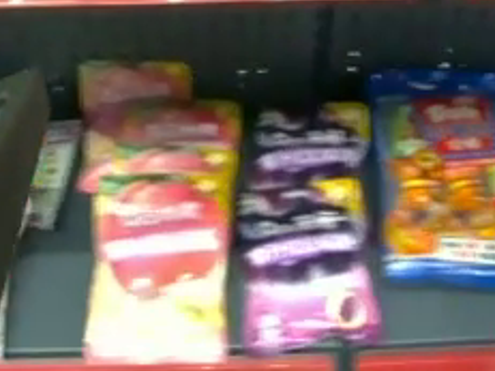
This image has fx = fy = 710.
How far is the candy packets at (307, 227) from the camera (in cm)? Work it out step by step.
Physical span ~ 11.6 cm
Endpoints: (237, 232), (367, 224)
Apparent span = sqrt((367 - 237)**2 + (232 - 224)**2) = 130 px
Distance = focal length * physical span / apparent span = 710 * 11.6 / 130 = 63.4 cm
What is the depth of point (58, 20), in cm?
68.2
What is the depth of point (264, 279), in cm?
59.4
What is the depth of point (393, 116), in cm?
68.2
